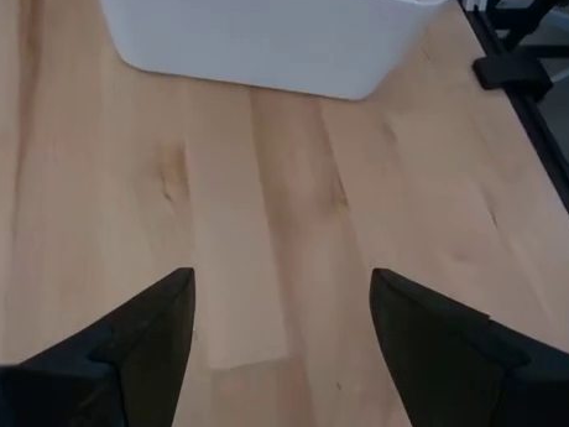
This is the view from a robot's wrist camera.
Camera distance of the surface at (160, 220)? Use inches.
8.3in
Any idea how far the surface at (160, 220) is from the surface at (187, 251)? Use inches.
0.9in
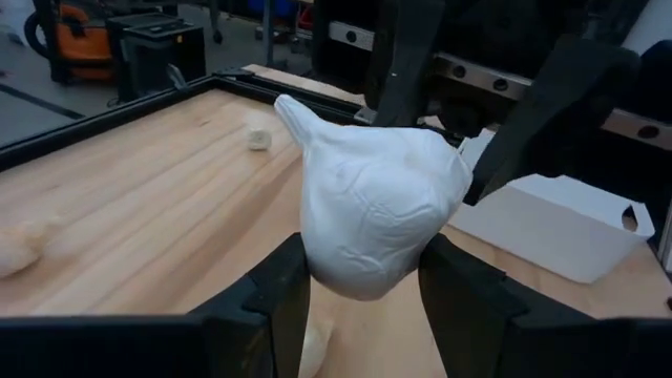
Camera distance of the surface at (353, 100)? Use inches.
26.6in
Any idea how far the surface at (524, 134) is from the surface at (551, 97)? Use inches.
0.9in
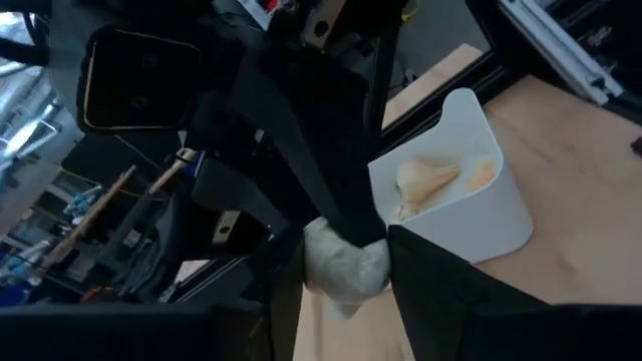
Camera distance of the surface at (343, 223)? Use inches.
4.0in
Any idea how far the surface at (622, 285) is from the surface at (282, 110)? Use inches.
8.9in
